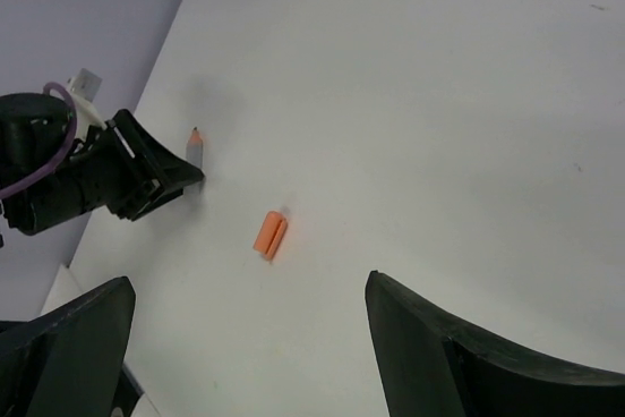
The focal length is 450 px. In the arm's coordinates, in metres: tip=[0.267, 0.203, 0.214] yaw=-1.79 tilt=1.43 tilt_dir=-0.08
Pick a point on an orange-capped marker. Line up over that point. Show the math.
Orange-capped marker: pixel (274, 228)
Going straight down, the gripper lands at: (477, 363)
Error right in the image: about -0.142 m
Error up in the image: about 0.138 m
Image right, in the arm's axes = (cos(yaw), sin(yaw)) = (cos(-1.79), sin(-1.79)) = (-0.217, -0.976)
Image up, in the arm's axes = (-sin(yaw), cos(yaw)) = (0.976, -0.217)
Move = error right * image right + error up * image up = -0.142 * (-0.217, -0.976) + 0.138 * (0.976, -0.217) = (0.166, 0.109) m
New position = tip + move = (0.267, 0.203) + (0.166, 0.109) = (0.433, 0.312) m
Distance to move = sqrt(0.166^2 + 0.109^2) = 0.199 m
Lined up before the move (within 0.02 m)? 0.199 >= 0.02, so no
